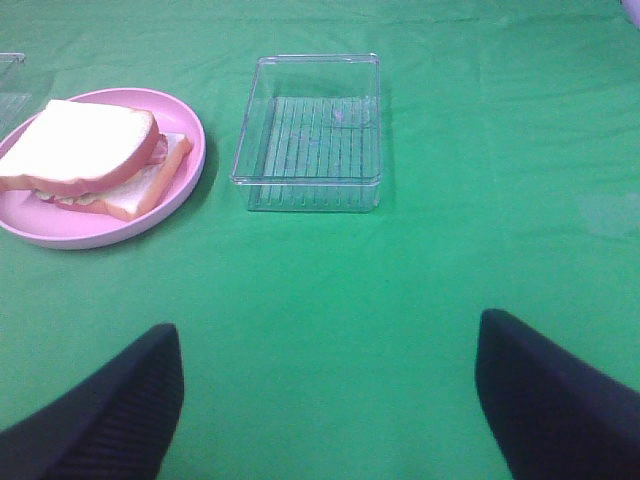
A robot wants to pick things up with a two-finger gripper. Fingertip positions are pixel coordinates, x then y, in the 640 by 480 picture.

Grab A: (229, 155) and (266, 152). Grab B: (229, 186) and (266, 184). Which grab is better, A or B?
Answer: A

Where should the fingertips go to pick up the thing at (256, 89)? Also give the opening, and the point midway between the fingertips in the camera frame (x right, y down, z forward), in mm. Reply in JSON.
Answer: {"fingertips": [[234, 134], [270, 135]], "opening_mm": 38, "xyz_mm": [-71, -91, 521]}

